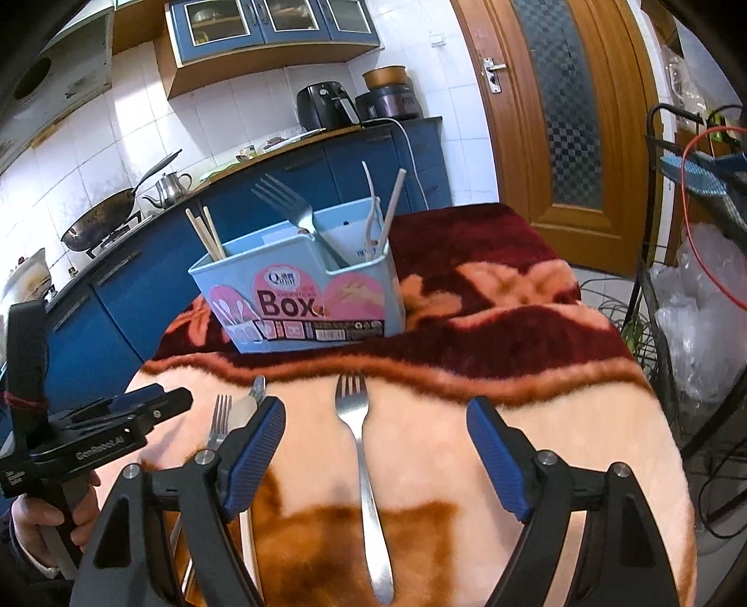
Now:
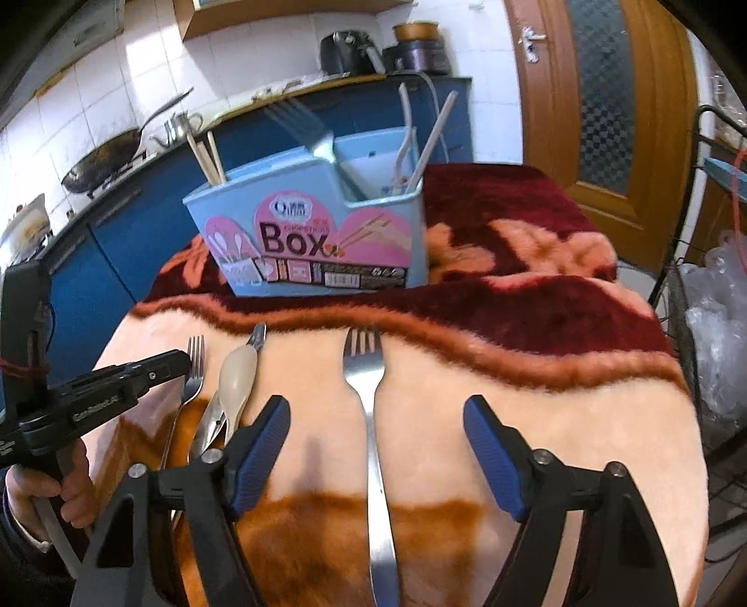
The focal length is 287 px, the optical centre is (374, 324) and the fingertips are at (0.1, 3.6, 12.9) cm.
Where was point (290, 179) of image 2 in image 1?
[280, 255]
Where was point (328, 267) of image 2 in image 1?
[318, 325]
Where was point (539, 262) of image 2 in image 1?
[502, 297]
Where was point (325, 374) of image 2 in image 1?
[321, 414]
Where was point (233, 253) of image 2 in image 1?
[236, 316]
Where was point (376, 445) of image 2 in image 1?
[365, 466]
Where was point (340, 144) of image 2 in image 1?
[318, 217]
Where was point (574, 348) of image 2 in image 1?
[531, 369]
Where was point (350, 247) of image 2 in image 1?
[334, 307]
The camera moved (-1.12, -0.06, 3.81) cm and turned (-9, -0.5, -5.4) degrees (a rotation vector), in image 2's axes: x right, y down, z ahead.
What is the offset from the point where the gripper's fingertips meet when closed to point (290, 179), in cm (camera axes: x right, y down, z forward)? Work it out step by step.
Match in image 1: (280, 255)
Lens distortion: too large to triangulate
Estimated depth ≈ 15.7 cm
Right of the camera ≈ -5.2 cm
Down from the camera ≈ -9.0 cm
Offset = (right, down, depth) − fingertips = (-5.2, -9.0, 15.7) − (0.1, 3.6, 12.9) = (-5.3, -12.6, 2.8) cm
Between the fingers? no
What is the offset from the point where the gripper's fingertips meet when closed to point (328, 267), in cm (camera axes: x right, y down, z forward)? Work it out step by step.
Match in image 1: (318, 325)
Lens distortion: small
Without the rotation = (318, 325) rotated by (9, 0.5, 5.4) degrees = (322, 274)
Parallax in y = 274 − 267 = 7 px, too small to triangulate
Estimated depth ≈ 20.5 cm
Right of the camera = (x − centre x) × depth / focal length = (328 − 374) × 20.5 / 287 = -3.3 cm
Down from the camera = (y − centre y) × depth / focal length = (267 − 324) × 20.5 / 287 = -4.1 cm
Offset = (right, down, depth) − fingertips = (-3.3, -4.1, 20.5) − (0.1, 3.6, 12.9) = (-3.4, -7.7, 7.6) cm
Between the fingers? no
